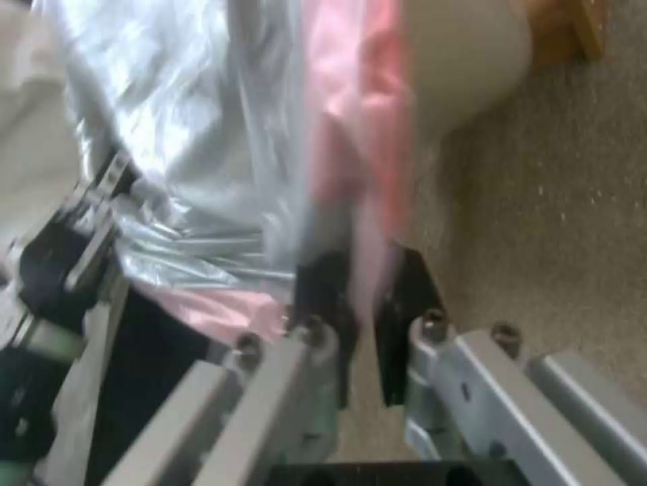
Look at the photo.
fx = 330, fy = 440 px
Input: What's the z-distance of the point at 546,162 from the camera (cm)? Digits only.
Output: 38.8
Input: I'd like to know the distance between the point at 64,141 and the point at 567,169. (in cm) Digits only.
Output: 60.1
Input: Distance of the point at 19,177 from the lens (cm)? Digits only.
Output: 37.6
Input: How far off is the point at 553,271 from the point at 8,70 (cm)? Digits only.
Output: 61.6
